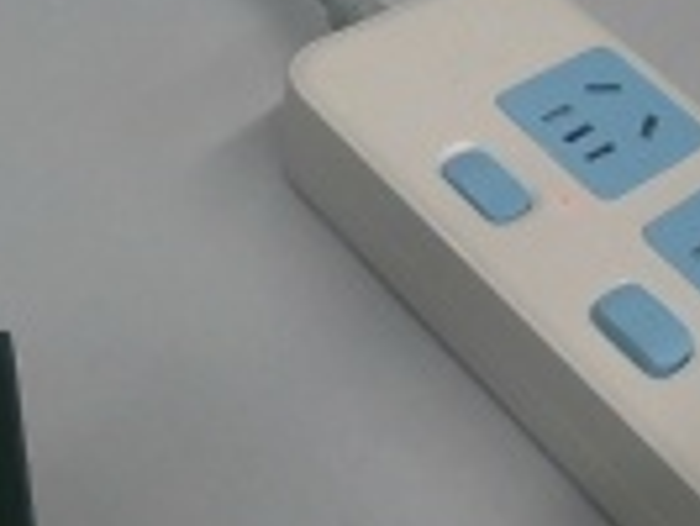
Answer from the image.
Weighing pixel <644, 81> against the strip seen at <692, 339> for camera distance, the nearer is the strip seen at <692, 339>.
Looking through the camera, pixel <392, 391> is about 22.2 centimetres away.
Of pixel <544, 470> and pixel <281, 170>, the camera is farther from pixel <281, 170>.
The straight-line distance between pixel <602, 276> and the strip seen at <692, 339> is 2.0 centimetres.
The segment joining pixel <281, 170> and pixel <644, 81> has a length of 8.1 centimetres.
In this photo, of pixel <92, 502> and pixel <481, 13>, the more distant one is pixel <481, 13>.
The 3D distance between pixel <92, 502> and pixel <544, 470> comes to 8.2 centimetres.
Pixel <602, 276> sits 20.6 centimetres from the camera.
